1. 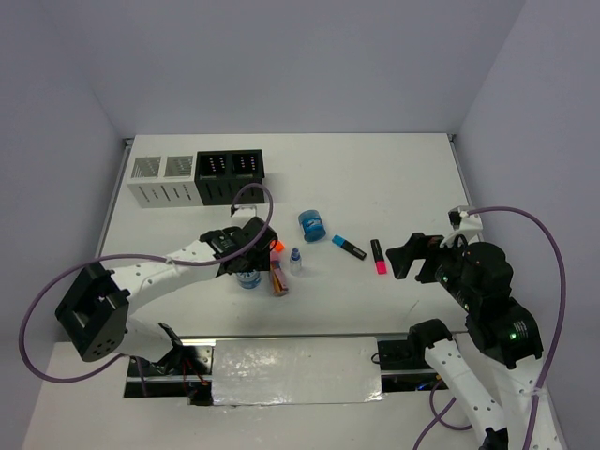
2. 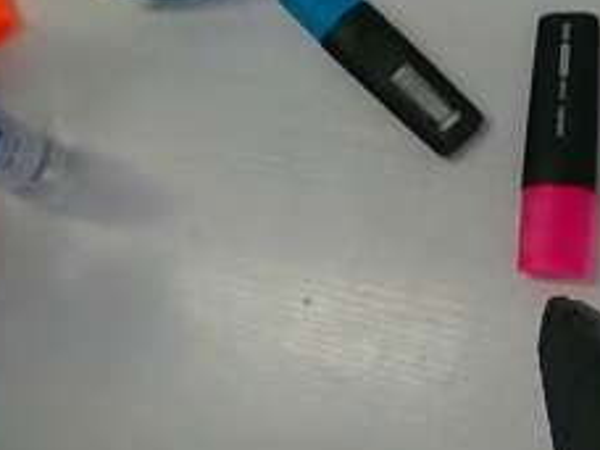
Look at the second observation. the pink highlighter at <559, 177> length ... 104mm
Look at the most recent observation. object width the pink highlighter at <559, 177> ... 26mm
